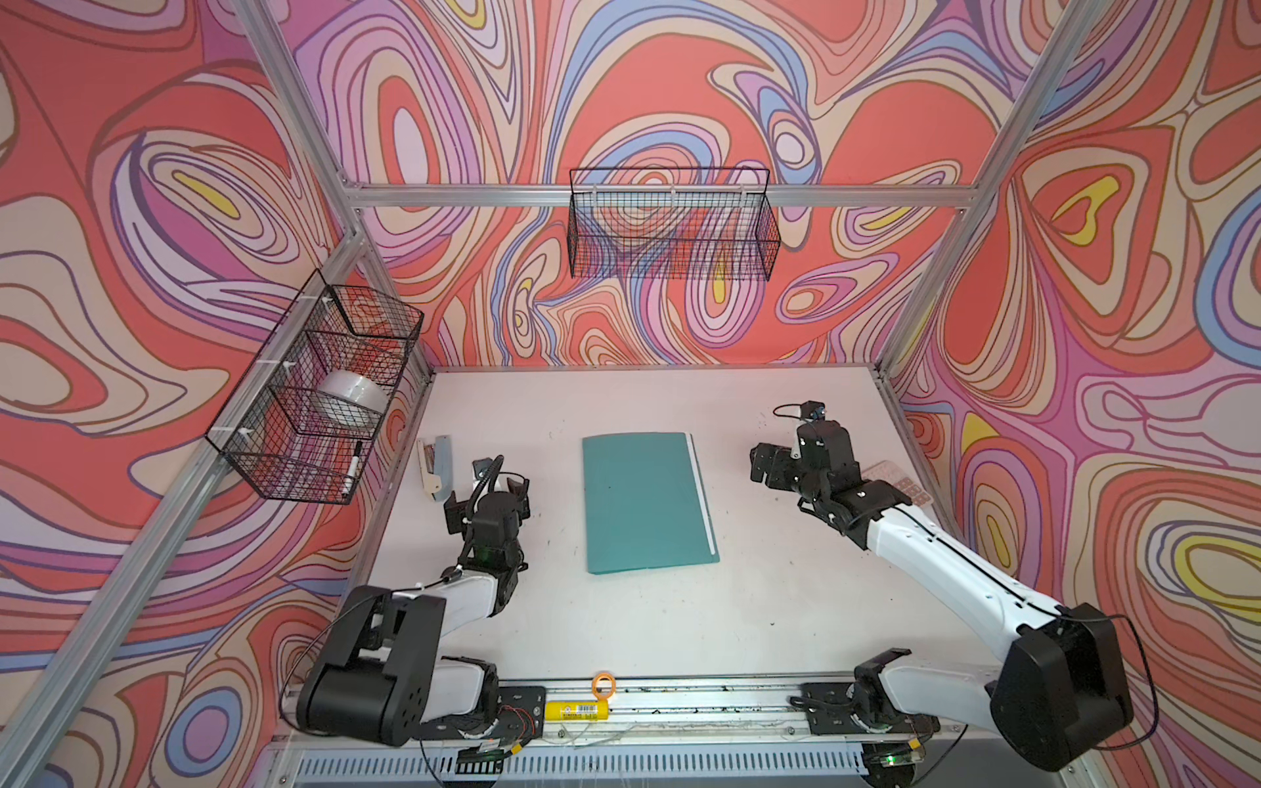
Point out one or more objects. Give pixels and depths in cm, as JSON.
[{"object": "teal folder", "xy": [648, 504], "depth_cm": 97.9}, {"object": "white tape roll", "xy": [363, 390], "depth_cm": 77.2}, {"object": "orange ring", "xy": [600, 676], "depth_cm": 77.4}]
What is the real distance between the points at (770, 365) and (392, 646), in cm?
107.1
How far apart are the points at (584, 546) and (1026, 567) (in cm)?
77.8
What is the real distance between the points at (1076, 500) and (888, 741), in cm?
46.6
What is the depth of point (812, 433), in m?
0.65
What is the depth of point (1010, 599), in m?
0.45
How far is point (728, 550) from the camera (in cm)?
93.3
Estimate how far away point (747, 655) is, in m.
0.82
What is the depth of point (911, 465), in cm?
105.4
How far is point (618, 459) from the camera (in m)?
1.05
